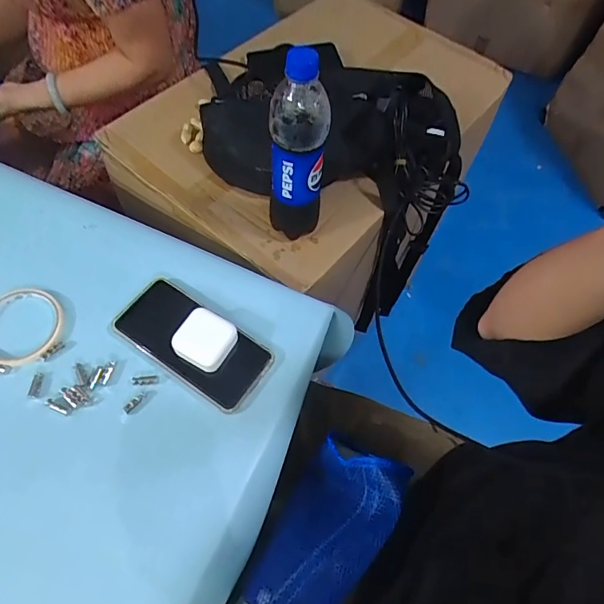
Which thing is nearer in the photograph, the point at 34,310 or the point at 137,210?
the point at 34,310

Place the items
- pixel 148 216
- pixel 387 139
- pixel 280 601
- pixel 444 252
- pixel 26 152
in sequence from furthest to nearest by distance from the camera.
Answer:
pixel 444 252, pixel 26 152, pixel 148 216, pixel 387 139, pixel 280 601

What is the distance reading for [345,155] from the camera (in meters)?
0.638

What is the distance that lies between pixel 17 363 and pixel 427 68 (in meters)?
0.837

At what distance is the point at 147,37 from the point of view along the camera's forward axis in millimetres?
790

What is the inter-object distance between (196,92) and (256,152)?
0.249m

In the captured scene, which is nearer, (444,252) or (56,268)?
(56,268)

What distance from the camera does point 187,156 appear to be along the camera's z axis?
66.2 centimetres

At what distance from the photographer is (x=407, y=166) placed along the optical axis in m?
0.637

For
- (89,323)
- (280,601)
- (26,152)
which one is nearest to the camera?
(280,601)

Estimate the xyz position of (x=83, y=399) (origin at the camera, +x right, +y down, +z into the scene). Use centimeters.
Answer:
(-21.6, 9.7, 45.1)

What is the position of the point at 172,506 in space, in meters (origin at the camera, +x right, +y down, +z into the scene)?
(-0.114, 0.181, 0.405)

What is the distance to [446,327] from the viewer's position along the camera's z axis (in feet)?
4.816

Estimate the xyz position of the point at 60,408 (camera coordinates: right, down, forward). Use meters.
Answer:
(-0.235, 0.104, 0.445)

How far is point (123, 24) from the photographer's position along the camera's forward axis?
0.785m

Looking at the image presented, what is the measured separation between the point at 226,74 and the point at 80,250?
400mm

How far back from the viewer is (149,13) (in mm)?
746

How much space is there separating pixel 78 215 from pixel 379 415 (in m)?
0.448

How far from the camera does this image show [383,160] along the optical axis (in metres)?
0.639

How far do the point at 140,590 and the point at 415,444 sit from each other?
0.320 metres

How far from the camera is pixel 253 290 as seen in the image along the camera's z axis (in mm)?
522

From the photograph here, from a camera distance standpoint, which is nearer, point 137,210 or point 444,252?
point 137,210

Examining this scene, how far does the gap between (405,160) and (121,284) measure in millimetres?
405
